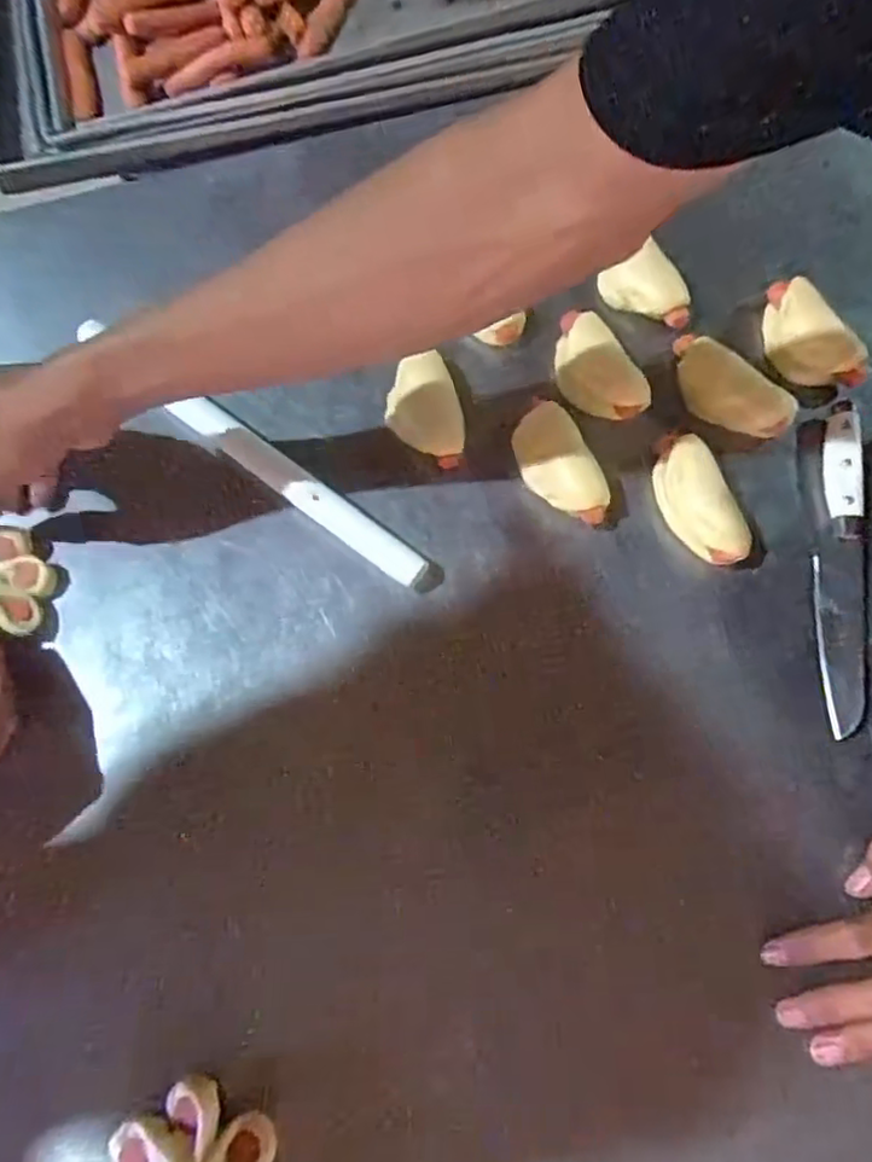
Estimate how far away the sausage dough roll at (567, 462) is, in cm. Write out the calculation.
Edge pixels: (530, 408), (597, 525)
Physical size parallel to the image plane: about 8.8 cm
Apparent size = sqrt((597 - 530)^2 + (525 - 408)^2) = 135 px
Focal length: about 760 px
Distance from the camera = focal length * physical size / apparent size = 760 * 8.8 / 135 = 49.5 cm
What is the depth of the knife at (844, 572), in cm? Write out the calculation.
Edge pixels: (837, 402), (841, 741)
Physical size parallel to the image plane: about 21.1 cm
Apparent size = sqrt((841 - 837)^2 + (741 - 402)^2) = 339 px
Distance from the camera = focal length * physical size / apparent size = 760 * 21.1 / 339 = 47.3 cm
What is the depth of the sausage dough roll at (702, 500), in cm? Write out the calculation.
Edge pixels: (665, 441), (729, 566)
Physical size parallel to the image plane: about 8.9 cm
Apparent size = sqrt((729 - 665)^2 + (566 - 441)^2) = 140 px
Distance from the camera = focal length * physical size / apparent size = 760 * 8.9 / 140 = 48.3 cm
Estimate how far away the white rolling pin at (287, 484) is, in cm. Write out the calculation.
Edge pixels: (181, 401), (435, 588)
Physical size parallel to the image plane: about 21.1 cm
Apparent size = sqrt((435 - 181)^2 + (588 - 401)^2) = 315 px
Distance from the camera = focal length * physical size / apparent size = 760 * 21.1 / 315 = 50.9 cm
